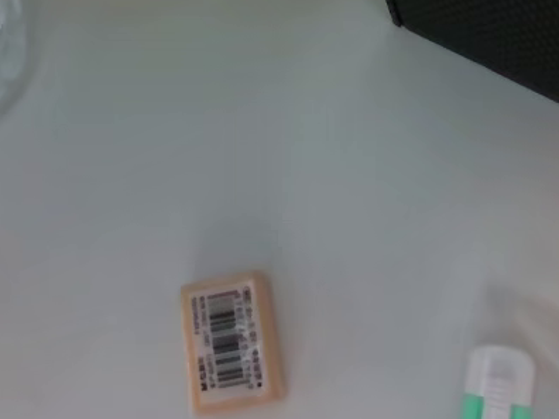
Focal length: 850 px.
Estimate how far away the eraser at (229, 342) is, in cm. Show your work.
Real size ≈ 2.3 cm
Edges: (187, 349), (277, 335)
Size in the image = √((277 - 187)² + (349 - 335)²) = 91 px
Distance from the camera = focal length · real size / size in the image = 850 · 2.3 / 91 = 21.5 cm
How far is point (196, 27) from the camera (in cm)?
25.5
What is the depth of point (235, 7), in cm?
25.4
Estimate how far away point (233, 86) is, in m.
0.25
